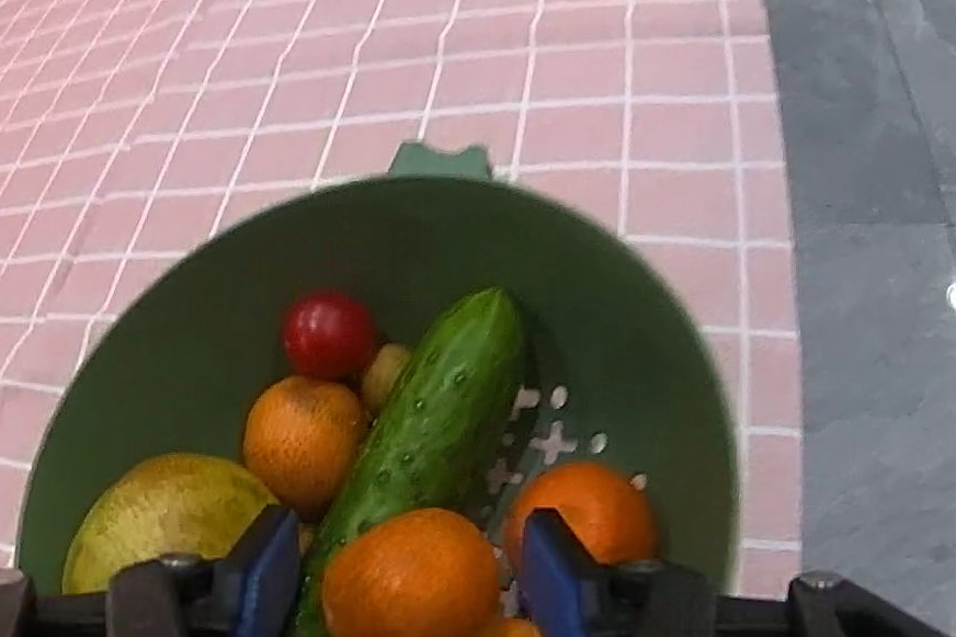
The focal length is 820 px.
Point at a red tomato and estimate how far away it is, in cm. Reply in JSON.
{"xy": [329, 332], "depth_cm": 25.7}
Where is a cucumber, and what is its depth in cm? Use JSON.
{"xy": [439, 427], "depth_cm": 23.5}
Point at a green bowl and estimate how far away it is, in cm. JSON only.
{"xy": [622, 377], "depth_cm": 22.8}
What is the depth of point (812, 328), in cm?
69.4
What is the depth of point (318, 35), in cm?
43.7
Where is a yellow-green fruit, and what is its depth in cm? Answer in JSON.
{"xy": [178, 501], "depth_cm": 20.4}
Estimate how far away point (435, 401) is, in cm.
23.7
